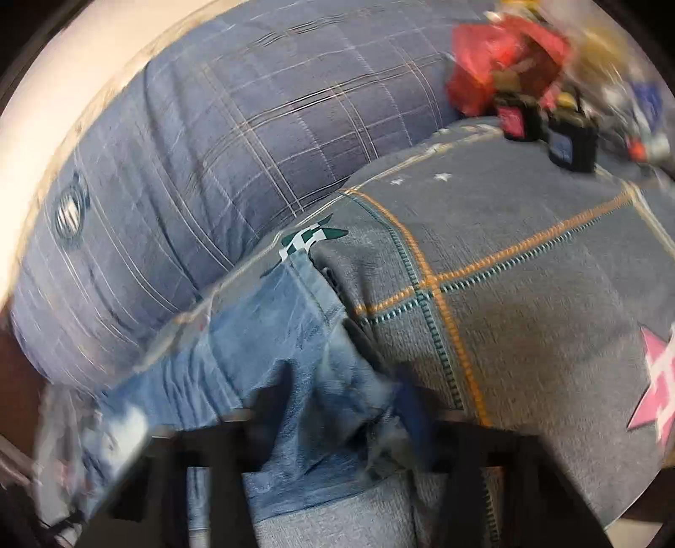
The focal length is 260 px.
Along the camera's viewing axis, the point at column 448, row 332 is 0.11 m out.
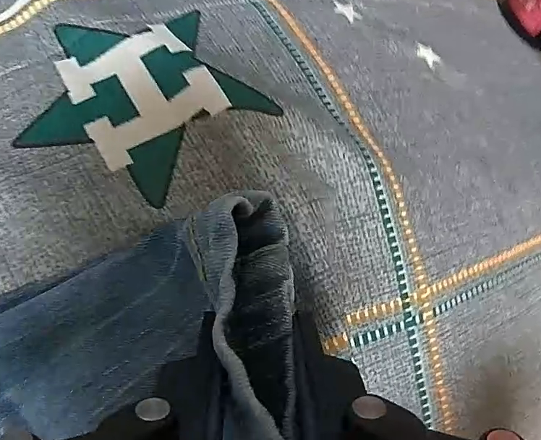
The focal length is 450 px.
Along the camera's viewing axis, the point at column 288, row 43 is 0.20 m out.
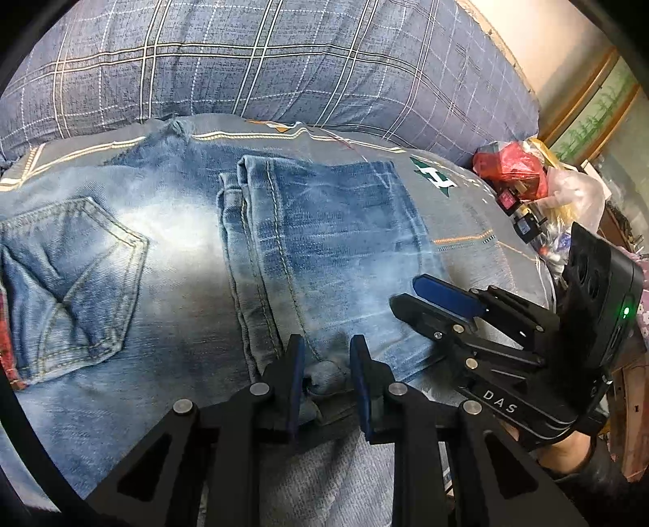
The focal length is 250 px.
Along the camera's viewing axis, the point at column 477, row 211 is 0.35 m out.
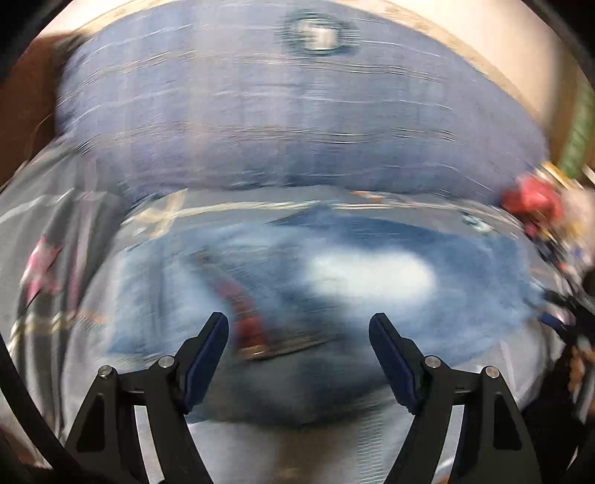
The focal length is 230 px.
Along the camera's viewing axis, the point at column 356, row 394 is 0.16 m out.
